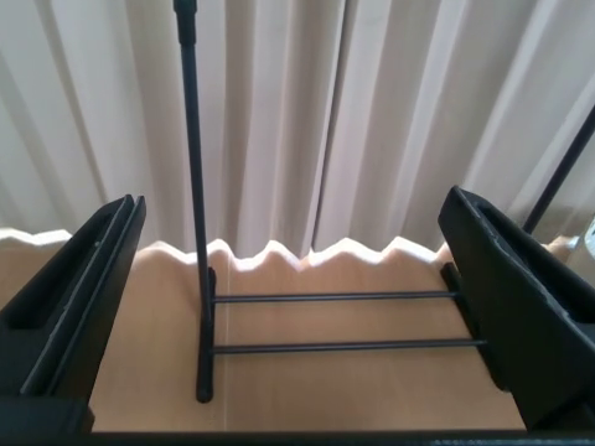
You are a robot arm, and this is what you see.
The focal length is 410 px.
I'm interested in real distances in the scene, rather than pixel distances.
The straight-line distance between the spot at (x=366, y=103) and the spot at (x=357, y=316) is 58.5 cm.
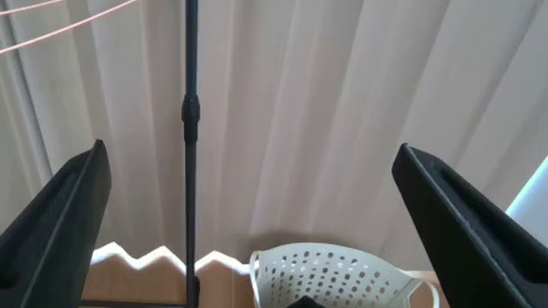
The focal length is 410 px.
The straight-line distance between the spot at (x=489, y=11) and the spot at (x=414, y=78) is 20.0 cm.
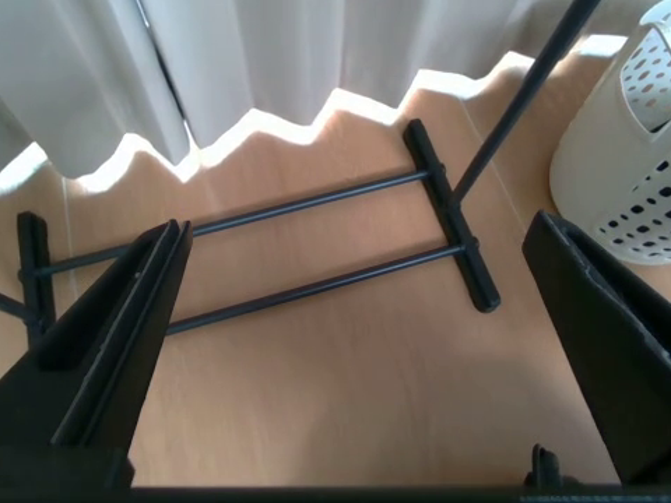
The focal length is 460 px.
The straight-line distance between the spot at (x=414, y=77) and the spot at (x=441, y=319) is 47.5 cm.
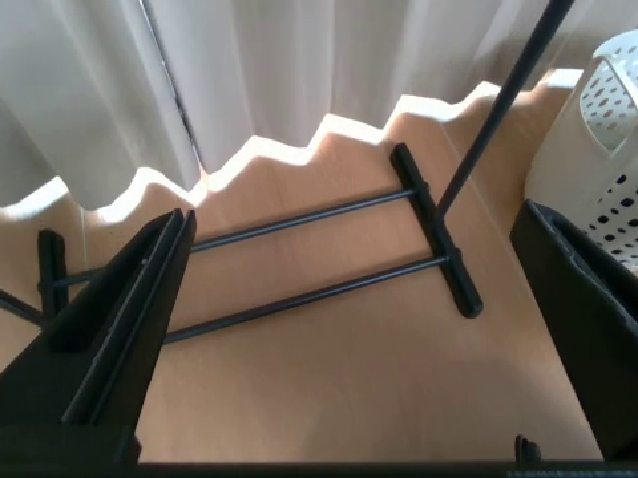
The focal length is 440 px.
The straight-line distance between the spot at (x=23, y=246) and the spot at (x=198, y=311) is 38.6 cm.
